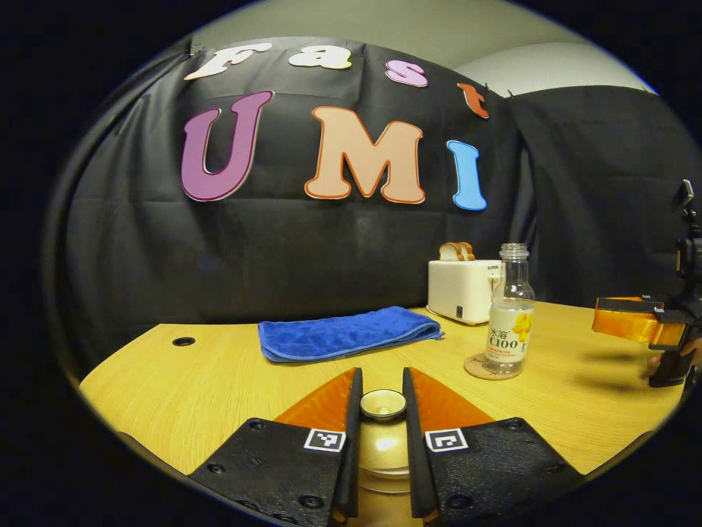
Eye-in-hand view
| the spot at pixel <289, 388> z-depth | 255 millimeters |
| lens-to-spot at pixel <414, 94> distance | 619 millimeters |
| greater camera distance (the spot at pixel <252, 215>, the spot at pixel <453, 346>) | The spot at pixel <252, 215> |
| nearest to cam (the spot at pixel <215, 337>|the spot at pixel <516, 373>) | The spot at pixel <516, 373> |
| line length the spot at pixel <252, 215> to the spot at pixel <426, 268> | 487 millimeters |
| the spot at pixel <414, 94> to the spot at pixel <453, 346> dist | 909 millimeters |
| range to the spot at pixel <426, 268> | 632 millimeters |
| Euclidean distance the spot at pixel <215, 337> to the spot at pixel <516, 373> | 558 millimeters |
